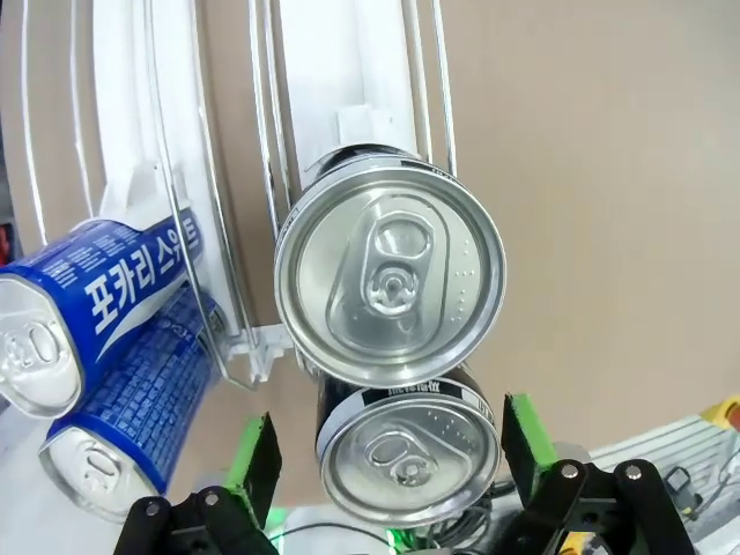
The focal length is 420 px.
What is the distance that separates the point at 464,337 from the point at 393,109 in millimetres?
152

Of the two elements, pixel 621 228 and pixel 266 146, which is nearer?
pixel 266 146

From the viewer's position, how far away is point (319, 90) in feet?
0.675

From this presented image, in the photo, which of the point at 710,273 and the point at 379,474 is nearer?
the point at 379,474

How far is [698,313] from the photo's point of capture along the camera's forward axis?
280mm

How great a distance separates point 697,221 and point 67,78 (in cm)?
45.1

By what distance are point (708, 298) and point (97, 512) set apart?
433mm

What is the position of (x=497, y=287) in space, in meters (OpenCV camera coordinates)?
(0.032, 0.001, 0.103)

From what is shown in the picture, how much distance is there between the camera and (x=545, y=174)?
0.234 metres

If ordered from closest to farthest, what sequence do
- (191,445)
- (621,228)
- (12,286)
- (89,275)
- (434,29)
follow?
(12,286) < (89,275) < (434,29) < (621,228) < (191,445)

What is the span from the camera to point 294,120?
0.691ft

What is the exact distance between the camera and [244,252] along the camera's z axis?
23.6 cm

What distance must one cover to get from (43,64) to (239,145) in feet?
0.513

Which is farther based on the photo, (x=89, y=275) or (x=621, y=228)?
(x=621, y=228)

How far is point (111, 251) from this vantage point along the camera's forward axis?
0.136 m

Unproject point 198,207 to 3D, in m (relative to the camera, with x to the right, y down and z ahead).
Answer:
(-0.096, -0.043, 0.220)

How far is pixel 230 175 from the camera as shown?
220mm

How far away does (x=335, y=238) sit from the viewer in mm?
96

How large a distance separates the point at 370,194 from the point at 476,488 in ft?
0.317

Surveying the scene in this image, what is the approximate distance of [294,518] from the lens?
1.510 feet

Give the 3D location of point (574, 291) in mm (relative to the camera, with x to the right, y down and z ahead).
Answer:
(138, 5, 262)

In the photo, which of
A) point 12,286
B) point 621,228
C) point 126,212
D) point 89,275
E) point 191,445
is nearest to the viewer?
point 12,286

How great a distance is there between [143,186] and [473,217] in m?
0.182
